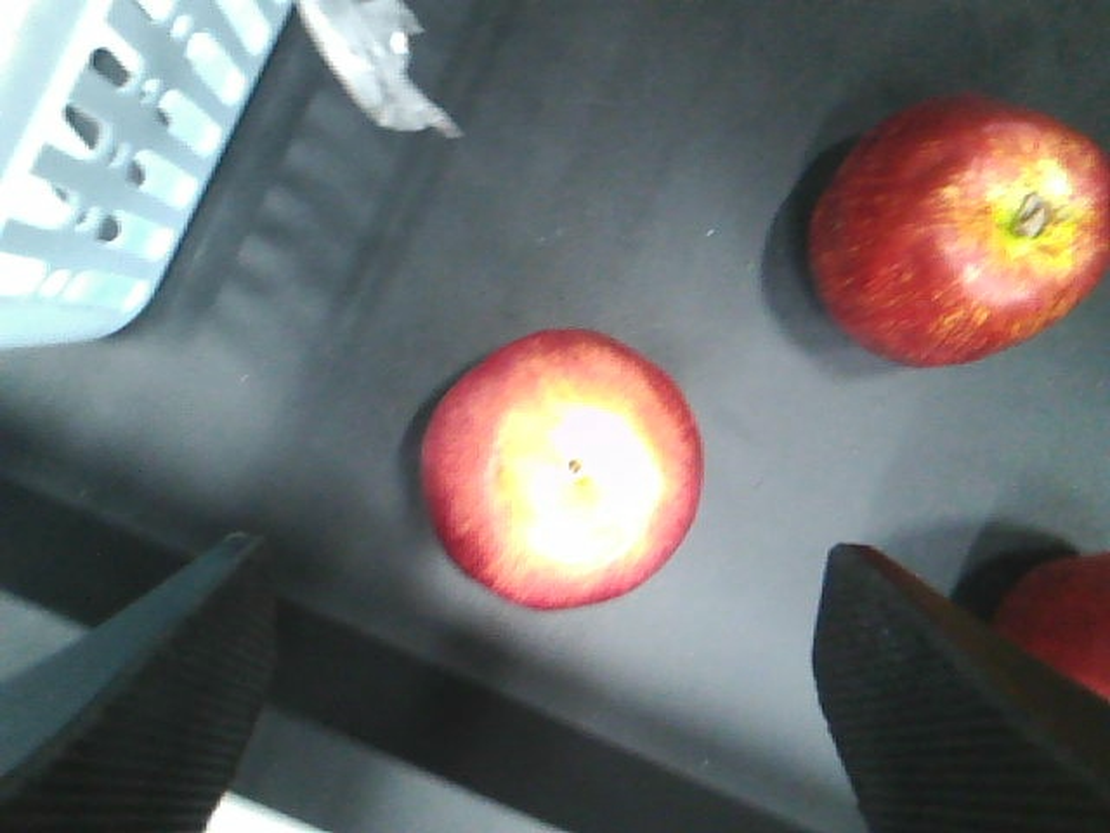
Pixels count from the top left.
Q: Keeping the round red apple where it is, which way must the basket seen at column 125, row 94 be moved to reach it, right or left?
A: right
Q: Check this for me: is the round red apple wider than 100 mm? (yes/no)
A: No.
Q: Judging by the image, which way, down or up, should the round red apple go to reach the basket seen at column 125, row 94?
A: up
